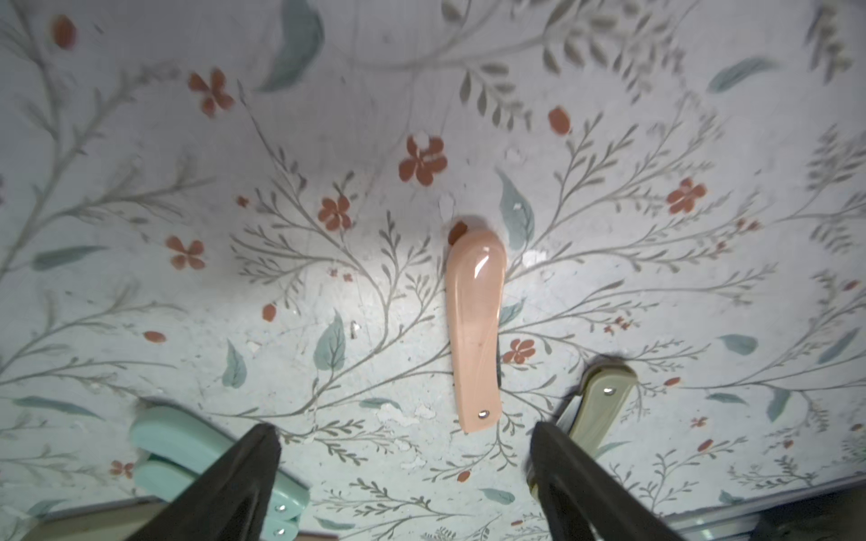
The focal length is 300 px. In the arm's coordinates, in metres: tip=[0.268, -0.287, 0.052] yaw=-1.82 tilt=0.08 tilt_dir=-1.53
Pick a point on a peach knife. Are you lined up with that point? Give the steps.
Peach knife: at (476, 258)
Going straight down, the gripper lands at: (404, 336)
Gap right in the image ≈ 0.028 m
Gap up in the image ≈ 0.038 m
Image right, in the arm's axes = (cos(yaw), sin(yaw)) = (cos(-1.82), sin(-1.82)) = (-0.247, -0.969)
Image up, in the arm's axes = (-sin(yaw), cos(yaw)) = (0.969, -0.247)
Move = gap right × image right + gap up × image up = 0.028 × (-0.247, -0.969) + 0.038 × (0.969, -0.247) = (0.030, -0.037) m
Target = tip + move = (0.268, -0.287) + (0.030, -0.037) = (0.298, -0.324) m
Length of the move = √(0.030² + (-0.037)²) = 0.048 m
Lined up (within 0.02 m)? 0.048 ≥ 0.02, so no
